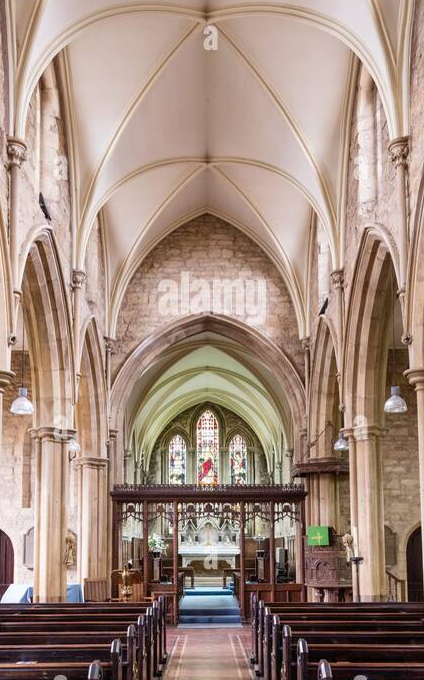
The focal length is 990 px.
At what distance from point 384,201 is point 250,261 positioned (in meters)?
11.0

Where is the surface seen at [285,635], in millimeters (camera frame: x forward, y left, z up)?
(9866, -736, -2963)

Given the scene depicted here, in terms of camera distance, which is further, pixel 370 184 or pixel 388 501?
pixel 388 501

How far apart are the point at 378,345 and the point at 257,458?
28252 mm

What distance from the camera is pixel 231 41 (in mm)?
17717

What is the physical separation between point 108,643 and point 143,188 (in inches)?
578

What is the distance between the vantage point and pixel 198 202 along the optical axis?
25.1m

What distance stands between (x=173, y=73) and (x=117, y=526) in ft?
37.3

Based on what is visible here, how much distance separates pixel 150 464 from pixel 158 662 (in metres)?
28.9

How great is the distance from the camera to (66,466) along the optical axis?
1811 cm

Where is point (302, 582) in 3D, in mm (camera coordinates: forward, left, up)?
(23390, -2148, -5765)

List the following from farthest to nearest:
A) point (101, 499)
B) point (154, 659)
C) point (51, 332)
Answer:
point (101, 499)
point (51, 332)
point (154, 659)

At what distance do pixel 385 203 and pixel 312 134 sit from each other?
181 inches

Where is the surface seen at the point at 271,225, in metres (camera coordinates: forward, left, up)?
(23.98, -1.45, 2.79)

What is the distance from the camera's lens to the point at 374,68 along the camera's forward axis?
45.2ft

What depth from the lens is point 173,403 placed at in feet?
141

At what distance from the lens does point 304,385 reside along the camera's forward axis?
968 inches

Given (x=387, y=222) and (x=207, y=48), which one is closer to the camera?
(x=387, y=222)

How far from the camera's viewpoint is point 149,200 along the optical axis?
23.3 m

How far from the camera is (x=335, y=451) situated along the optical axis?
930 inches

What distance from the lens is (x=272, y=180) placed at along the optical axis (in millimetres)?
22395

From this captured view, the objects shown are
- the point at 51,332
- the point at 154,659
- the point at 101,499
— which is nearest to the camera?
the point at 154,659

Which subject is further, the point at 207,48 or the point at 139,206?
the point at 139,206
